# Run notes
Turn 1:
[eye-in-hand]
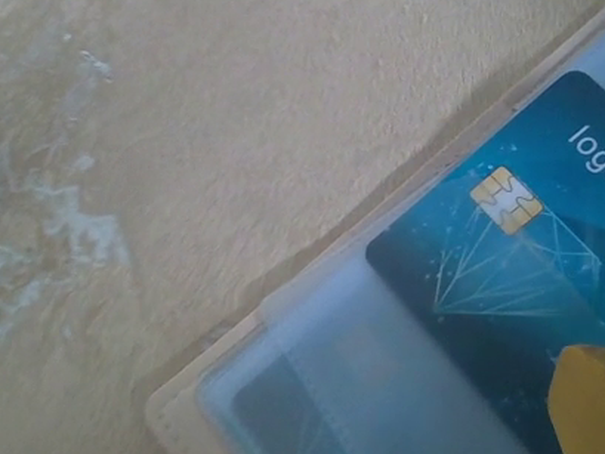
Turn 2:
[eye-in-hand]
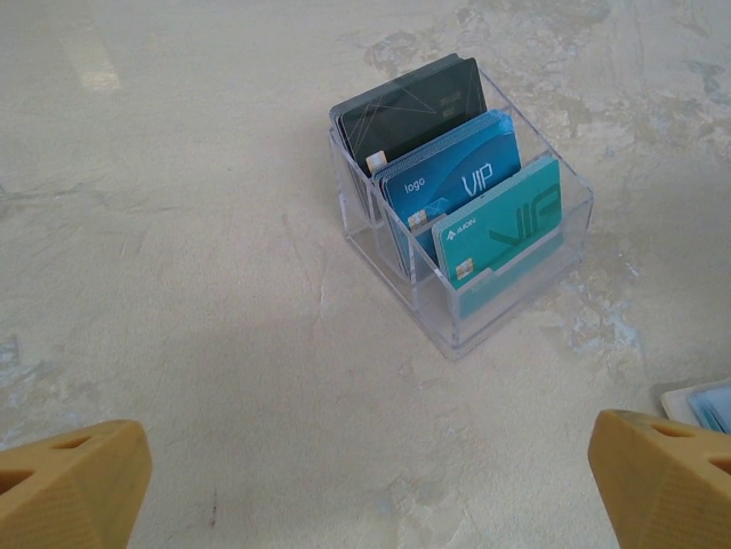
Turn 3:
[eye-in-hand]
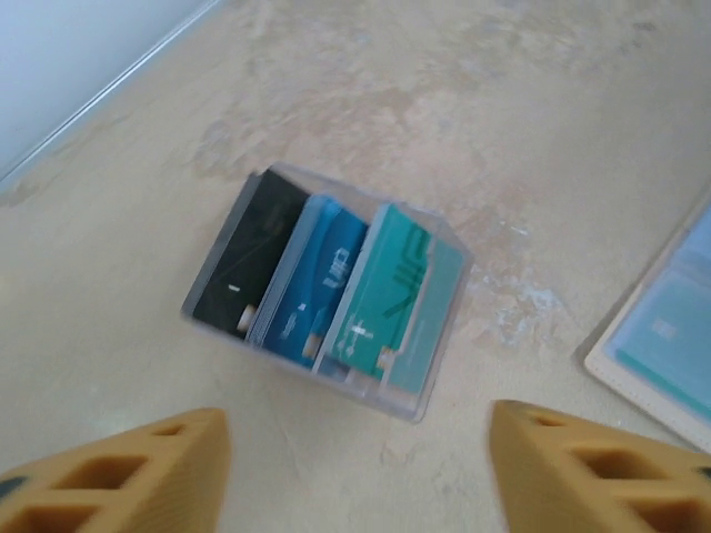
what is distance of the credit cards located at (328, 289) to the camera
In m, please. 0.229 m
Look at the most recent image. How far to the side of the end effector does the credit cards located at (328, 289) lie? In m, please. 0.014 m left
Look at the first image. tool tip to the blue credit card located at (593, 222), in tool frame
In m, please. 0.062 m right, 0.016 m up, 0.022 m forward
